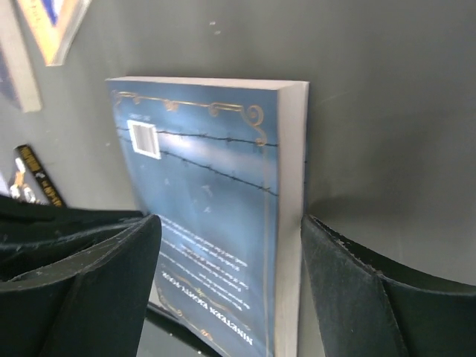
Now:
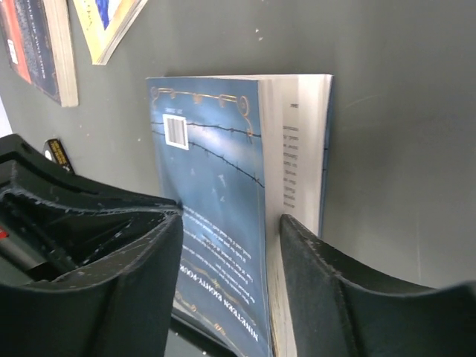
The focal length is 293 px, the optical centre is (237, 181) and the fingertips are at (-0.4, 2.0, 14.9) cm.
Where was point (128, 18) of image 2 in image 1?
[76, 15]
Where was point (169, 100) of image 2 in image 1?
[132, 105]
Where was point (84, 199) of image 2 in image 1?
[38, 230]
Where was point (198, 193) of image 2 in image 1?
[175, 203]
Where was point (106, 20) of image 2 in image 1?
[53, 16]
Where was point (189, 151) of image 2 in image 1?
[161, 160]
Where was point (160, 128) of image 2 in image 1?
[126, 134]
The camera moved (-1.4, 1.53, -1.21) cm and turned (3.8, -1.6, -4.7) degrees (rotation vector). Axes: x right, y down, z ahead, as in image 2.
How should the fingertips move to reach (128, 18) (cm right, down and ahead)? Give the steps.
Same point in image 1: (76, 15)
Lens distortion: small
Corrected for the turn = (76, 15) rotated by (-3.8, 1.6, 4.7) degrees = (104, 30)
Shift in x = 104 - 128 = -24 px
Pixels from centre = 104 - 237 = -133 px
Depth = (focal length × move right - pixels from centre × move ahead) / shift = (293 × (-1.4) - (-133) × (-1.21)) / (-24) = (-410.2 - 160.93) / (-24) = -571.13 / (-24) = 23.8 cm
Right of the camera ≈ -9.0 cm
Down from the camera ≈ -13.4 cm
From the fingertips = (right, down, depth) - fingertips = (-9.0, -13.4, 23.8) - (-0.4, 2.0, 14.9) = (-8.6, -15.4, 8.9) cm
Between the fingers? no
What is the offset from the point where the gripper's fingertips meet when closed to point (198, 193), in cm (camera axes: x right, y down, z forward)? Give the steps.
Same point in image 1: (175, 203)
Lens distortion: small
Corrected for the turn = (175, 203) rotated by (-3.8, 1.6, 4.7) degrees = (181, 218)
Shift in y = 218 - 193 = 25 px
Pixels from centre = 218 - 181 = 37 px
Depth = (focal length × move down - pixels from centre × move ahead) / shift = (293 × 1.53 - 37 × (-1.21)) / 25 = (448.29 - (-44.77)) / 25 = 493.06 / 25 = 19.7 cm
Right of the camera = (x - centre x) × depth / focal length = (198 - 237) × 19.7 / 293 = -2.6 cm
Down from the camera = (y - centre y) × depth / focal length = (193 - 181) × 19.7 / 293 = 0.8 cm
From the fingertips = (right, down, depth) - fingertips = (-2.6, 0.8, 19.7) - (-0.4, 2.0, 14.9) = (-2.2, -1.2, 4.8) cm
Between the fingers? no
